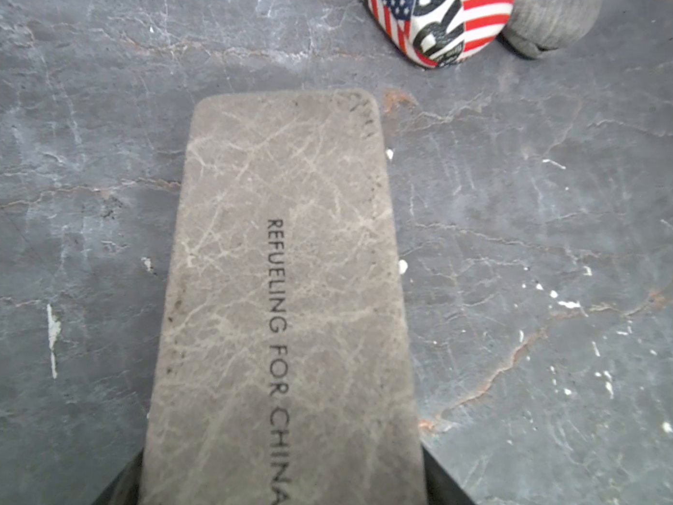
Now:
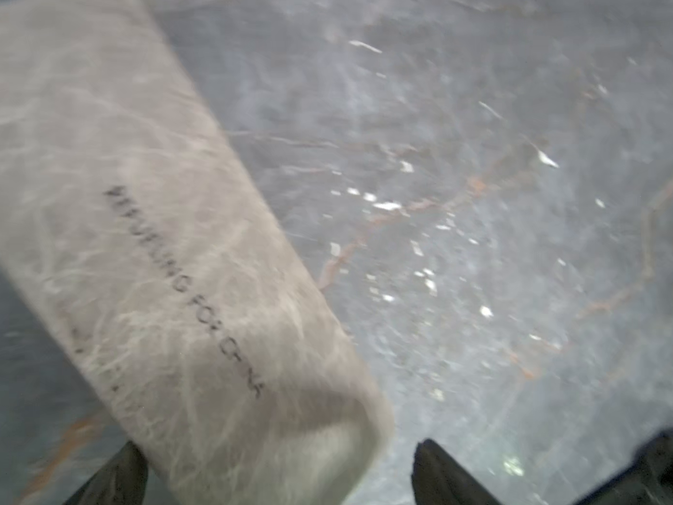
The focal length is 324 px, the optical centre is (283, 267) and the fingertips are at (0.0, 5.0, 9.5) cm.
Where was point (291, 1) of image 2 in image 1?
[495, 126]
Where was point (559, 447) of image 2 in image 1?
out of view
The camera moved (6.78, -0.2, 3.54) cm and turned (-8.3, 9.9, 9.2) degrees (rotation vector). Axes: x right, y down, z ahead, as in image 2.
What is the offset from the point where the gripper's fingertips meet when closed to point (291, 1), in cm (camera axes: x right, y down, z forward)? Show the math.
Same point in image 1: (495, 126)
Lens distortion: small
With the camera's turn undone = (495, 126) rotated by (8.3, -9.9, -9.2) degrees = (408, 53)
Disparity in x = 408 - 291 = 117 px
Pixels from centre = 408 - 283 = 125 px
Depth = (focal length * move right - pixels from centre * move ahead) / disparity = (324 * 6.78 - 125 * 3.54) / 117 = (2196.72 - 442.5) / 117 = 1754.22 / 117 = 15.0 cm
Right of the camera ~ 0.4 cm
Down from the camera ~ -11.5 cm
From the fingertips = (right, down, depth) - fingertips = (0.4, -11.5, 15.0) - (0.0, 5.0, 9.5) = (0.4, -16.5, 5.5) cm
Would the fingertips close on that exact spot? no
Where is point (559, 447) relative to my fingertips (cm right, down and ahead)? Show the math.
Same point in image 1: out of view, so can't triangulate
Depth ~ 18.5 cm
Right of the camera ~ 15.9 cm
Down from the camera ~ 9.7 cm
From the fingertips = (right, down, depth) - fingertips = (15.9, 9.7, 18.5) - (0.0, 5.0, 9.5) = (15.9, 4.7, 9.0) cm
Would the fingertips close on that exact spot? no
